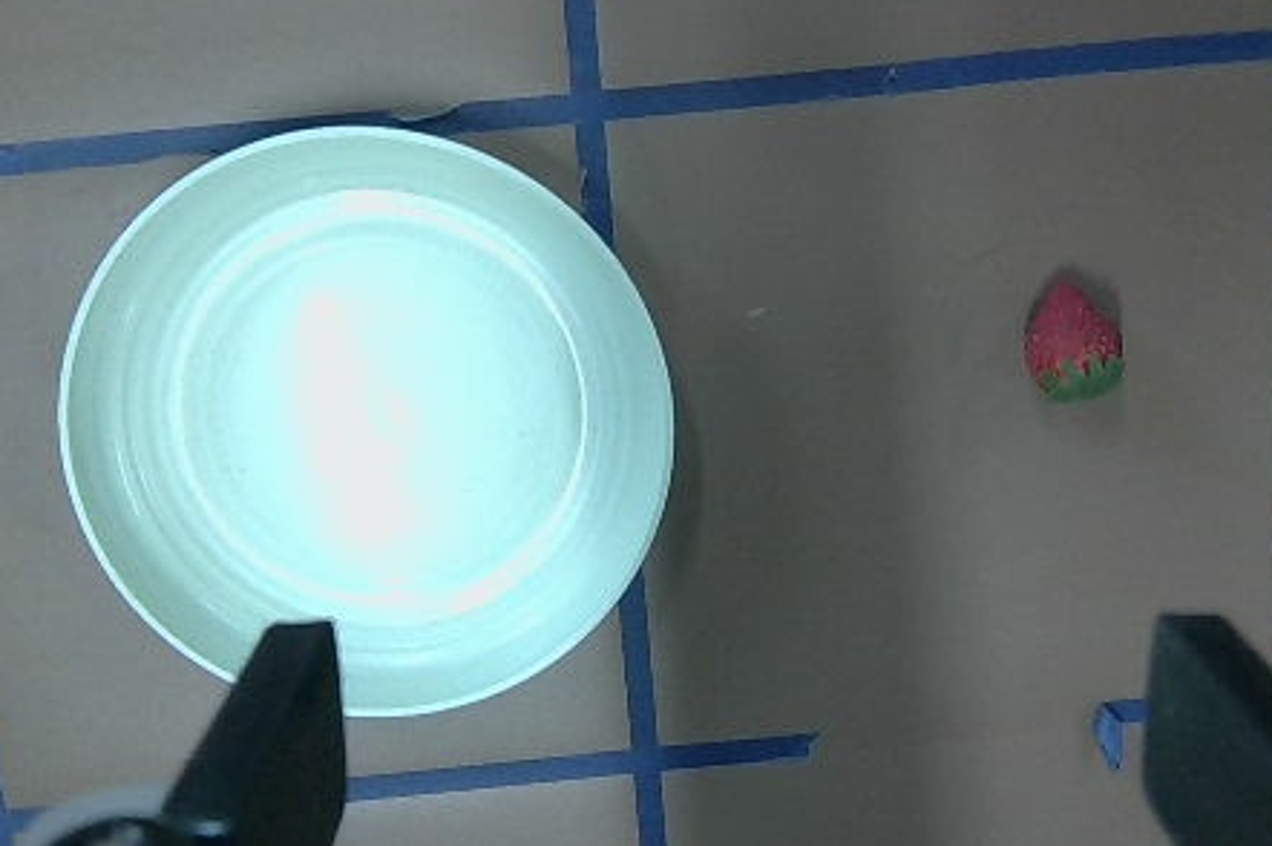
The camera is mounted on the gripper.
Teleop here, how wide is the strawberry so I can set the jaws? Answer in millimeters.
35 mm
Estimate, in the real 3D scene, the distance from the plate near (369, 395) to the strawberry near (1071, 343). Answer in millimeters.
234 mm
